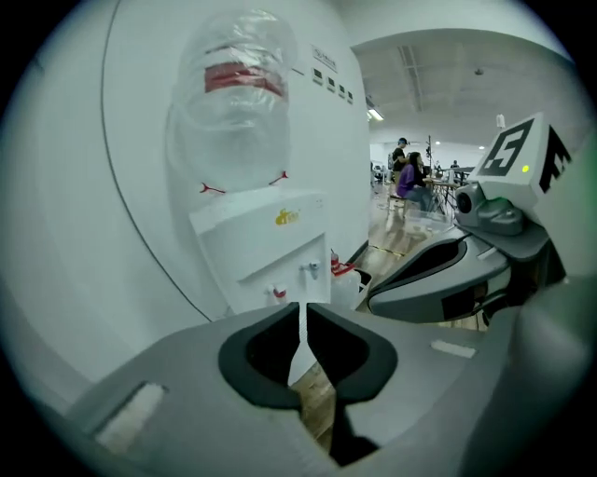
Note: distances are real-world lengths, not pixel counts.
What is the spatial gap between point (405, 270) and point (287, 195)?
234mm

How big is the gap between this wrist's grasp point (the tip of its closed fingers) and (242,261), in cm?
14.5

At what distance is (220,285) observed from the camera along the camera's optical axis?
19.8 centimetres

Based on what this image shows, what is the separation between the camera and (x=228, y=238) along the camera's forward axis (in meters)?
0.189

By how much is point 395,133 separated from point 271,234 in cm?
586.9

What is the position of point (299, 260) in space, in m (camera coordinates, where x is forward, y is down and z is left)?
(0.363, 0.063, 0.003)

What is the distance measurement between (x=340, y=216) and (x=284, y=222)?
80.1cm

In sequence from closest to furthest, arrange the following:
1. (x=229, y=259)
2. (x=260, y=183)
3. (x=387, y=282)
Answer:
(x=387, y=282) < (x=229, y=259) < (x=260, y=183)

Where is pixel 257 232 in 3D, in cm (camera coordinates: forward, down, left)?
(22.0, -0.6, 6.9)

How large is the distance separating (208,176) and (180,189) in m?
0.165

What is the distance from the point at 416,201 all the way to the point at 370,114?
3875mm

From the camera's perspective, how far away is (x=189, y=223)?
1.148 feet

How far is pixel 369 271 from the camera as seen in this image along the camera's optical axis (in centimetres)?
123.7

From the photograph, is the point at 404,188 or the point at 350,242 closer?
the point at 350,242

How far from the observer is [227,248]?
0.191 meters

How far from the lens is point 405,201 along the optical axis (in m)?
2.124

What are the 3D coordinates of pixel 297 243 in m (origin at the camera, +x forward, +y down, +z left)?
(0.292, 0.016, 0.008)

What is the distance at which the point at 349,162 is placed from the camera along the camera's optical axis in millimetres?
922

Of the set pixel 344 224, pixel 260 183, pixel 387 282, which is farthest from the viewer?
pixel 344 224

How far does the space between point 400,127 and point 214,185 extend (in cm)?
593.9

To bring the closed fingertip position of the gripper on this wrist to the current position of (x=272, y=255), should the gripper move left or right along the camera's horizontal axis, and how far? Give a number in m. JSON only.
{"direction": "left", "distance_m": 0.060}

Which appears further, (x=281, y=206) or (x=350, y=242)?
(x=350, y=242)

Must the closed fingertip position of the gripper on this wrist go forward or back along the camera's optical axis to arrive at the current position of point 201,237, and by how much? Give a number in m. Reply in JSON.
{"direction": "forward", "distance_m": 0.055}

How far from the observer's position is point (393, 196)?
2.278 m

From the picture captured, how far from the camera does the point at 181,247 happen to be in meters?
0.343

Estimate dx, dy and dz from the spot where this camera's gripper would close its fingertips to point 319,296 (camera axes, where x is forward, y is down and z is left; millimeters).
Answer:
(367, 164, -57)
